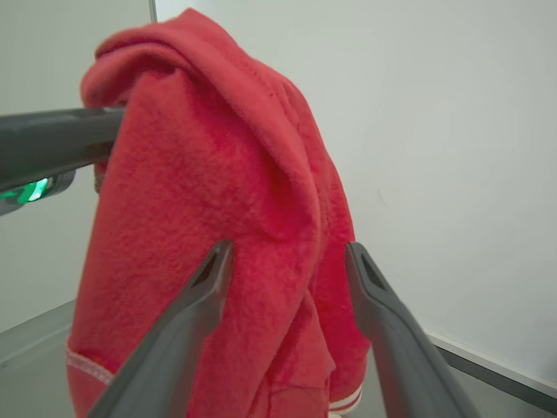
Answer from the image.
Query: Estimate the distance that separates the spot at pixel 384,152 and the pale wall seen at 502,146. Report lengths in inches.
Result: My estimate is 8.1 in.
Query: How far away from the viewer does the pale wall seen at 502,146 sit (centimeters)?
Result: Roughly 44.9 cm.
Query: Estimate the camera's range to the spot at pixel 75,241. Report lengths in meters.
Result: It's 0.667 m away.
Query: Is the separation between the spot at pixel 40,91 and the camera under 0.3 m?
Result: no
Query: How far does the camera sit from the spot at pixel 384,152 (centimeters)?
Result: The spot at pixel 384,152 sits about 58.6 cm away.
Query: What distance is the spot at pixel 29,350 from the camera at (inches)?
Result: Maybe 25.9 in.
